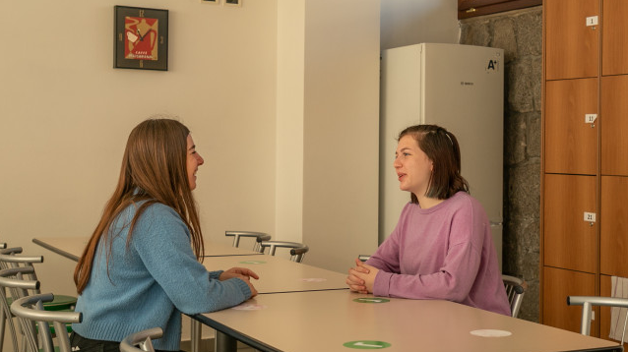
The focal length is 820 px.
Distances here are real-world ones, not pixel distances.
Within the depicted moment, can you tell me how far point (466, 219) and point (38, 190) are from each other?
2.81 meters

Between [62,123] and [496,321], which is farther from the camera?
[62,123]

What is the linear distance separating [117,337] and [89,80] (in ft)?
8.88

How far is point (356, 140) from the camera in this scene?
492cm

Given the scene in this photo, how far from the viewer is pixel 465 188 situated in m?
2.61

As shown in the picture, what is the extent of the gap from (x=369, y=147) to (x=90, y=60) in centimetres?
171

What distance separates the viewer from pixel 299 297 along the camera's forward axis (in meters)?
2.44

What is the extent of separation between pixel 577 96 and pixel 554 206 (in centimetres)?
59

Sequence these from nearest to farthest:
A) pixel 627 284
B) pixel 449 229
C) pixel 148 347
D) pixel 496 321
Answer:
1. pixel 148 347
2. pixel 496 321
3. pixel 449 229
4. pixel 627 284

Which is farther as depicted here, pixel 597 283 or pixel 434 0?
pixel 434 0

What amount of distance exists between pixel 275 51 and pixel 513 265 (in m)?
1.98

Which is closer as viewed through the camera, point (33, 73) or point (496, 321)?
point (496, 321)

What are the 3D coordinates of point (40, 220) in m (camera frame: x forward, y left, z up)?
(4.47, 1.50, -0.25)

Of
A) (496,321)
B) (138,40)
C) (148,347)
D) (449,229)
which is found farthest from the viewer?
(138,40)

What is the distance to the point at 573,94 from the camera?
419cm

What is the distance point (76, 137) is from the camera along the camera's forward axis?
15.0 feet

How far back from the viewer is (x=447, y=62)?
15.6ft

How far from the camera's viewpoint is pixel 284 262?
329 cm

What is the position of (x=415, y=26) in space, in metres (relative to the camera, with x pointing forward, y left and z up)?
(5.36, -0.67, 0.98)

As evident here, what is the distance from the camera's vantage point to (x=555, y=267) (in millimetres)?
4299

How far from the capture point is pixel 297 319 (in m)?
2.08

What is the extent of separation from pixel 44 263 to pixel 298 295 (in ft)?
8.21

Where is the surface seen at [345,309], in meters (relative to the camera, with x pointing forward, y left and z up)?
(2.24, -0.08, -0.37)
